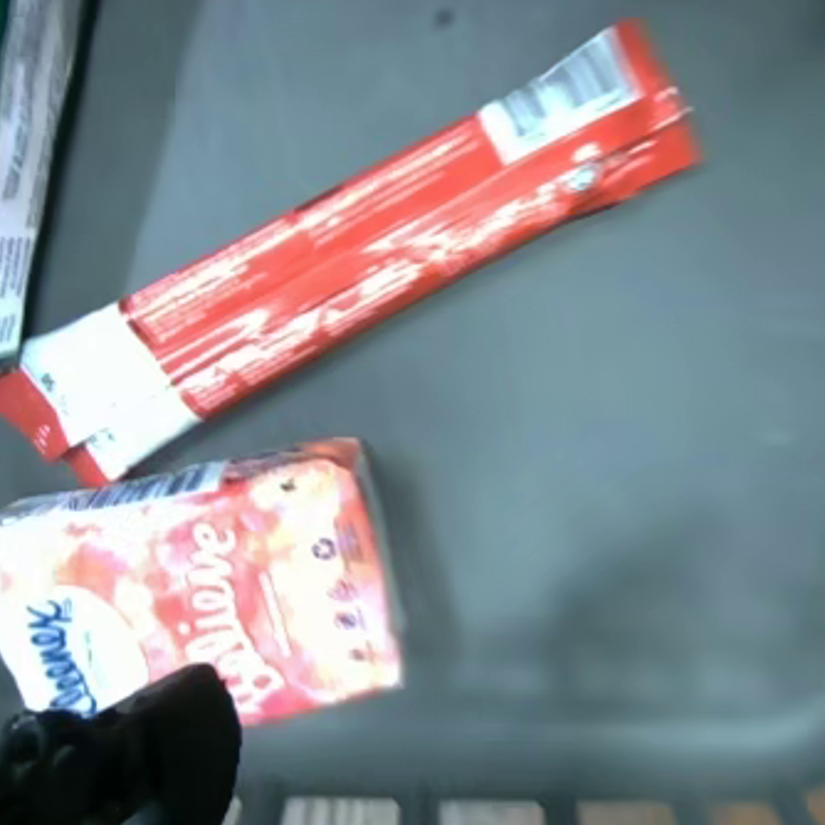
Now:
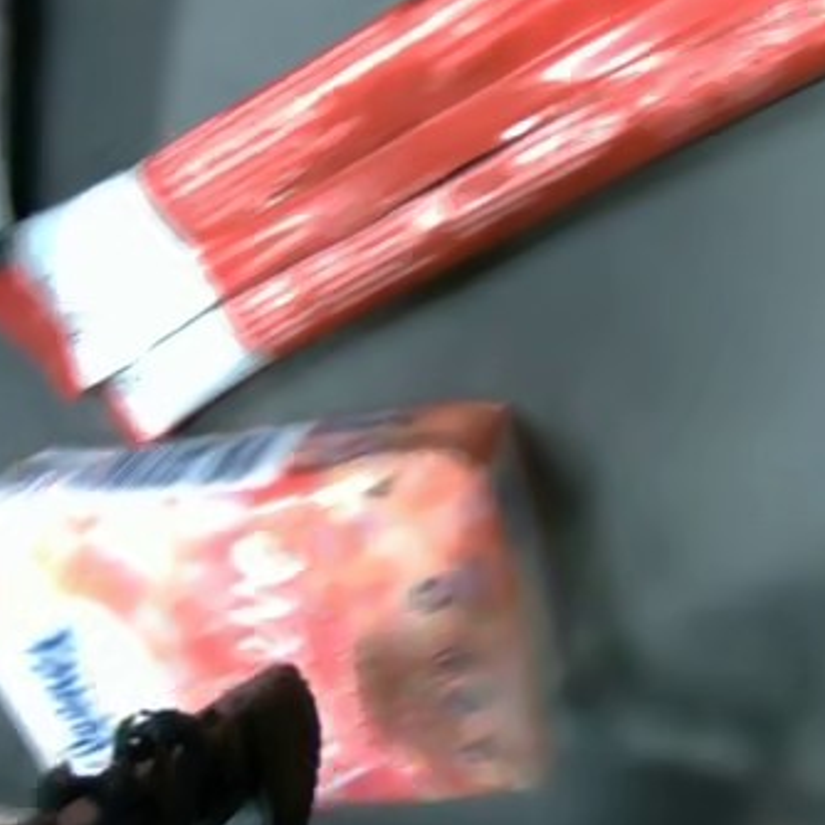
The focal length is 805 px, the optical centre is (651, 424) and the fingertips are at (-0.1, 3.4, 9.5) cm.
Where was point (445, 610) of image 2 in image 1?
[332, 559]
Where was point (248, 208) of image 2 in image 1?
[195, 325]
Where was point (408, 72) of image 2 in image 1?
[299, 245]
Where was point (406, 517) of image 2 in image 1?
[305, 500]
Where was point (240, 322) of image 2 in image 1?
[187, 394]
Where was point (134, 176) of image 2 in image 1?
[119, 308]
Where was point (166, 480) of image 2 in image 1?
[135, 498]
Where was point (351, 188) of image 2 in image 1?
[262, 311]
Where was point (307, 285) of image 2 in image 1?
[232, 369]
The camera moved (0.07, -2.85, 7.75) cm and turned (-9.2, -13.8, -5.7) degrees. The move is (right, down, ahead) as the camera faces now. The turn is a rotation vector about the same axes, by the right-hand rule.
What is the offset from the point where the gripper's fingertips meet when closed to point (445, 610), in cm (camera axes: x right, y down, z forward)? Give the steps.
Match in image 1: (332, 559)
Lens distortion: small
Corrected for the turn = (332, 559) rotated by (9.2, 13.8, 5.7) degrees = (538, 403)
Parallax in y = 403 - 610 = -207 px
Pixels from centre = 403 - 424 = -21 px
Depth = (focal length * move down - pixels from centre * move ahead) / parallax = (805 * (-2.85) - (-21) * 7.75) / (-207) = (-2294.25 - (-162.75)) / (-207) = -2131.5 / (-207) = 10.3 cm
Right of the camera = (x - centre x) * depth / focal length = (445 - 651) * 10.3 / 805 = -2.6 cm
Down from the camera = (y - centre y) * depth / focal length = (610 - 424) * 10.3 / 805 = 2.4 cm
From the fingertips = (right, down, depth) - fingertips = (-2.6, 2.4, 10.3) - (-0.1, 3.4, 9.5) = (-2.5, -1.0, 0.8) cm
Between the fingers? maybe
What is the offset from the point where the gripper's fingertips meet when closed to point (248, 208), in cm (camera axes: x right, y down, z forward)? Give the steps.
Match in image 1: (195, 325)
Lens distortion: small
Corrected for the turn = (195, 325) rotated by (9.2, 13.8, 5.7) degrees = (430, 173)
Parallax in x = 430 - 248 = 182 px
Pixels from centre = 430 - 651 = -221 px
Depth = (focal length * move right - pixels from centre * move ahead) / parallax = (805 * 0.07 - (-221) * 7.75) / 182 = (56.35 - (-1712.75)) / 182 = 1769.1 / 182 = 9.7 cm
Right of the camera = (x - centre x) * depth / focal length = (248 - 651) * 9.7 / 805 = -4.9 cm
Down from the camera = (y - centre y) * depth / focal length = (208 - 424) * 9.7 / 805 = -2.6 cm
From the fingertips = (right, down, depth) - fingertips = (-4.9, -2.6, 9.7) - (-0.1, 3.4, 9.5) = (-4.8, -6.0, 0.2) cm
Between the fingers? no
